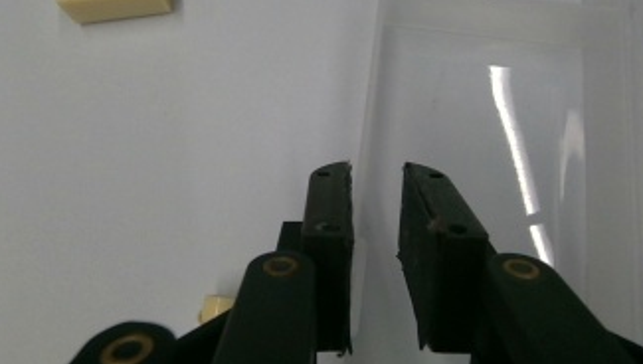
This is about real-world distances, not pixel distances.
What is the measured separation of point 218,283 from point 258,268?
59 millimetres

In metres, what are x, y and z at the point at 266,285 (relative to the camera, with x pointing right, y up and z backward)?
(-0.008, -0.016, -0.066)

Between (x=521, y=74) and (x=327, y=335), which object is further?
(x=521, y=74)

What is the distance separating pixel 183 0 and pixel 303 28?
0.04 meters

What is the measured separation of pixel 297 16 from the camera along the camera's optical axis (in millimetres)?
143

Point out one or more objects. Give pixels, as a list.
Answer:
- clear box (507, 107)

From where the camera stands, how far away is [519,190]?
12.7 centimetres

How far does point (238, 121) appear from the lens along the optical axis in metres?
0.14

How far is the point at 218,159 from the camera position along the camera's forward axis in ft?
0.44

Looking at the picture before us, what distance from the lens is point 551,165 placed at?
0.13 m

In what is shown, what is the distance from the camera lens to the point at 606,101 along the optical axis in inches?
5.19

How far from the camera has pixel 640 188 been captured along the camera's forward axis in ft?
0.41

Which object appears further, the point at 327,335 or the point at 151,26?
the point at 151,26

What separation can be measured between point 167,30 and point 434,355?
131mm

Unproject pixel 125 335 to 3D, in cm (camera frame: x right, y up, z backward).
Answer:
(-2.7, -2.1, -6.1)

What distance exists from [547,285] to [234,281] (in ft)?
0.28

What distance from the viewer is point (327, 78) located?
137mm

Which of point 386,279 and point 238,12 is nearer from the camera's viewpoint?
point 386,279
